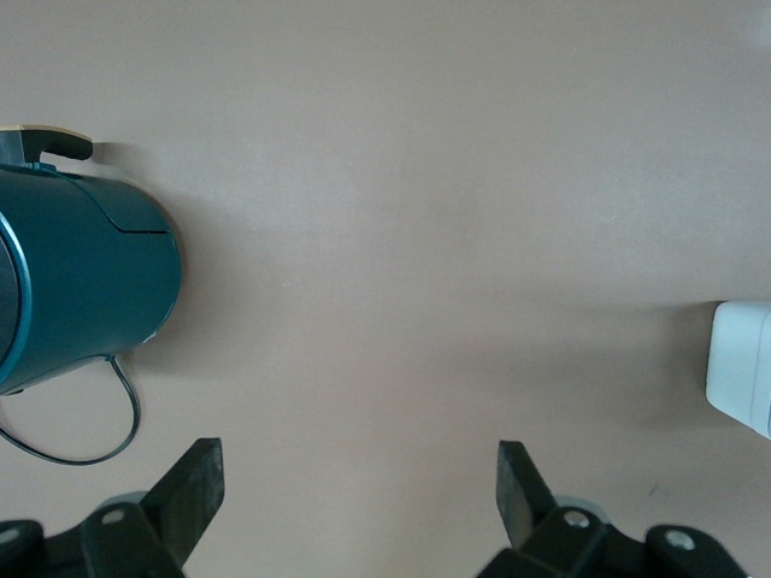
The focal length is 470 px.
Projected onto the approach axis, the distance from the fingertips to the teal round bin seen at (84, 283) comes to 24.6 cm.
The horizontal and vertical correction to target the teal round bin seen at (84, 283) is 25.6 cm to the left and 5.0 cm up.
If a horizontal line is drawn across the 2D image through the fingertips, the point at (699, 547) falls below it.
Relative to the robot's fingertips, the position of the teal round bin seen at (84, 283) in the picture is higher.
